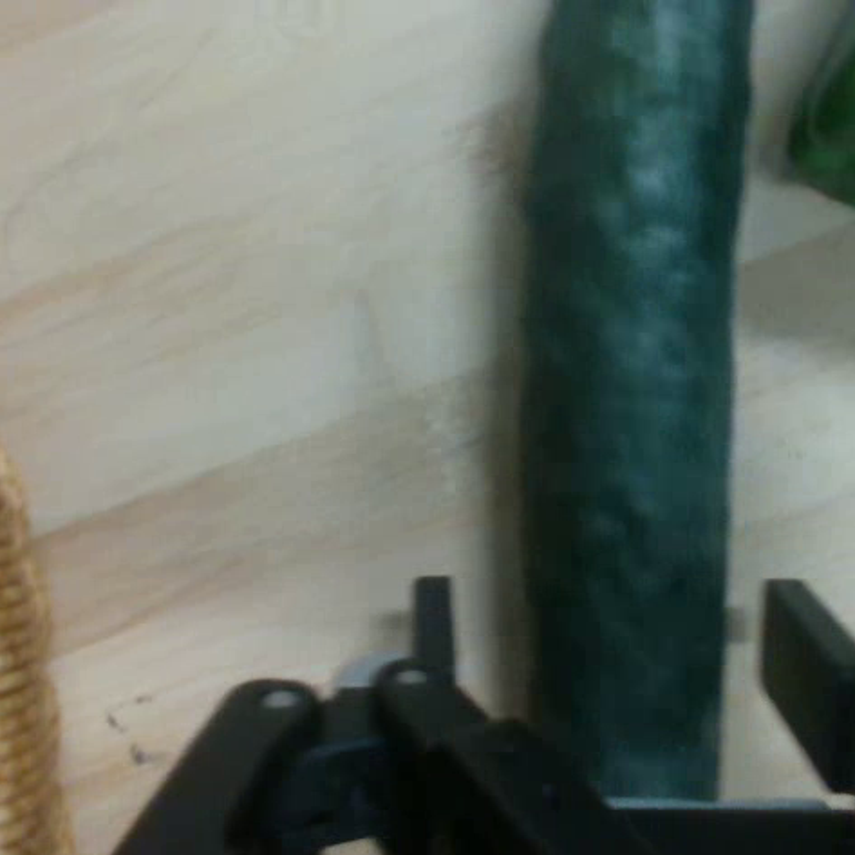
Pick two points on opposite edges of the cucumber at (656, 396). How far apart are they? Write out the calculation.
Real size ≈ 3.6 cm
Edge pixels: (522, 391), (731, 400)
Size in the image = √((731 − 522)² + (400 − 391)²) = 209 px
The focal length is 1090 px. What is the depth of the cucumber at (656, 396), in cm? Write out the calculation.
Distance = focal length × real size / size in the image = 1090 × 3.6 / 209 = 18.8 cm
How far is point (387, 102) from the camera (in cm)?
22.2
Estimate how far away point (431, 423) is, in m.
0.22
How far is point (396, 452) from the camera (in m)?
0.22
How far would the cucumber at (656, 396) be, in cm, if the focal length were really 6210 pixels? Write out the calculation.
Distance = focal length × real size / size in the image = 6210 × 3.6 / 209 = 107.0 cm
